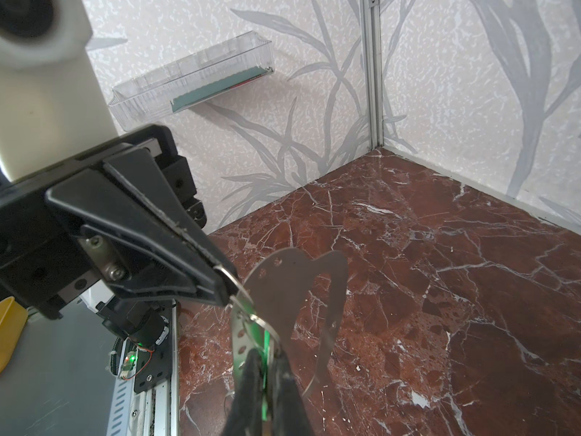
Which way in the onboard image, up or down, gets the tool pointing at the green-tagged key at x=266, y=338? Up.
